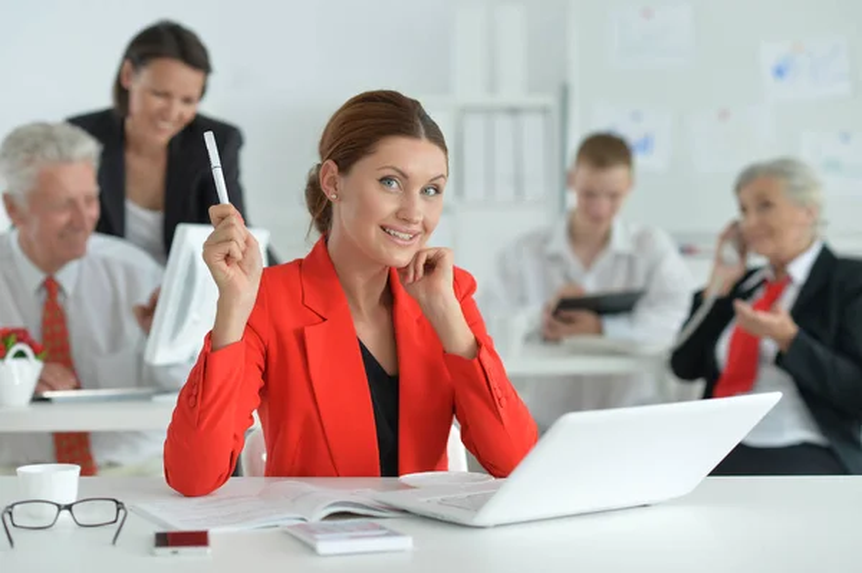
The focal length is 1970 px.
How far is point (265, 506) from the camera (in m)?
2.324
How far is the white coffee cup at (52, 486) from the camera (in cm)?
237.5
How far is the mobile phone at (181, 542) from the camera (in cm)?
202.0
